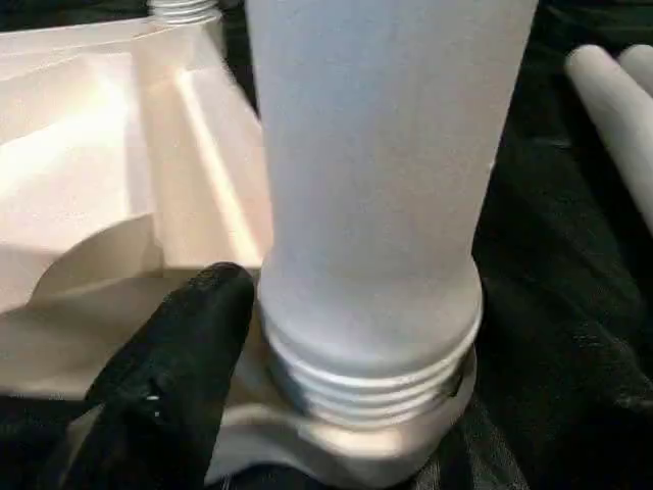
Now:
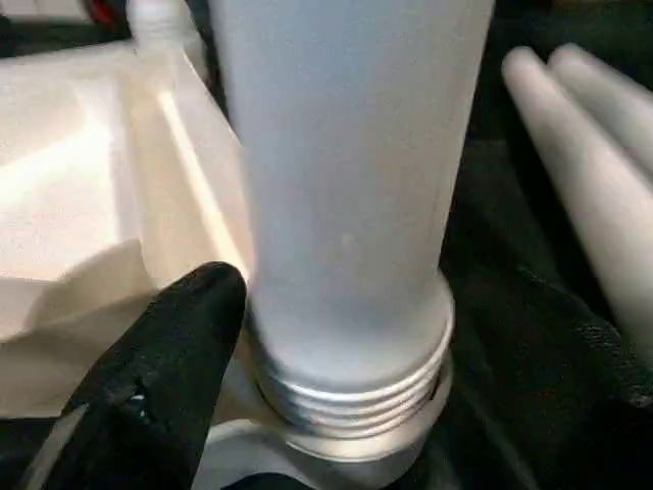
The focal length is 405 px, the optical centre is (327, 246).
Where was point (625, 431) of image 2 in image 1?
on the gripper
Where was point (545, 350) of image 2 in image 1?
on the gripper
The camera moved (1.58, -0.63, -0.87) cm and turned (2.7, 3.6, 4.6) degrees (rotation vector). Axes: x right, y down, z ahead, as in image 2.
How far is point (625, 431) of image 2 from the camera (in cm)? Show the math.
Same point in image 1: it moves with the camera, so can't triangulate
Estimated depth: about 5.1 cm
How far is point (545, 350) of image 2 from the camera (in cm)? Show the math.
Same point in image 1: it moves with the camera, so can't triangulate
Estimated depth: about 6.2 cm
